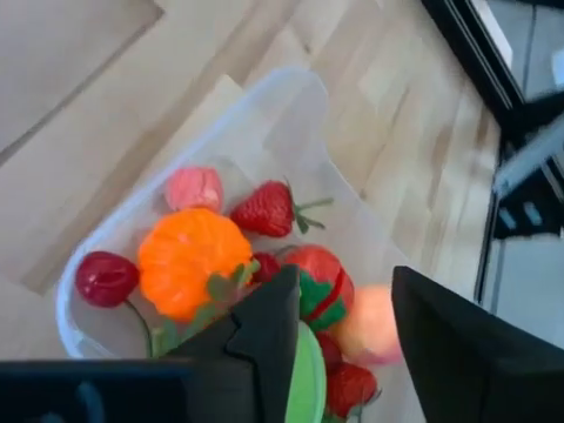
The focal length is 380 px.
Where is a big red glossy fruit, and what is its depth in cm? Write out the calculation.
Location: (106, 277)
Edges: (81, 263), (128, 294)
Apparent span = √((128 − 81)² + (294 − 263)²) = 56 px
Real span ≈ 2.2 cm
Depth = focal length × real span / apparent span = 380 × 2.2 / 56 = 14.9 cm
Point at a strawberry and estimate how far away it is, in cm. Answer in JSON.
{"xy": [266, 213], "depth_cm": 21.0}
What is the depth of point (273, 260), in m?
0.200
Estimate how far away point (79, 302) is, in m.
0.163
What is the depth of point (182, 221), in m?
0.166
